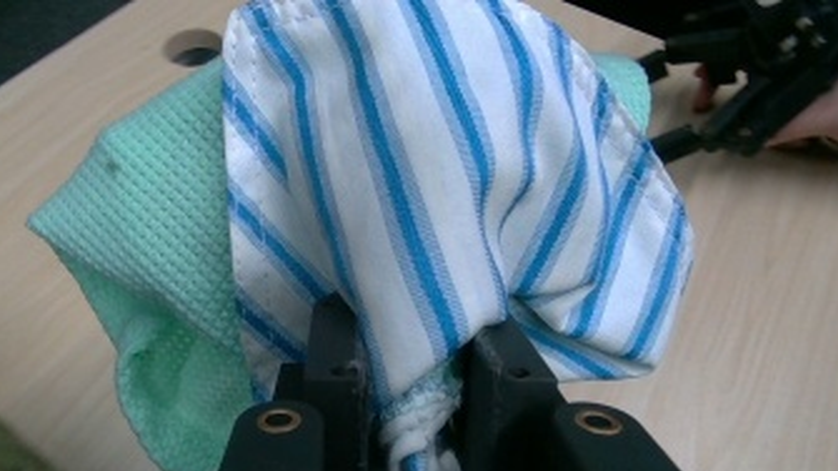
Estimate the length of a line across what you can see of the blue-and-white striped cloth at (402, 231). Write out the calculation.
Real size ≈ 8.0 cm
Edge pixels: (244, 341), (609, 90)
Apparent size = √((609 − 244)² + (341 − 90)²) = 443 px
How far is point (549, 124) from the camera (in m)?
0.090
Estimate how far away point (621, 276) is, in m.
0.103
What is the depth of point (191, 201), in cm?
10.1
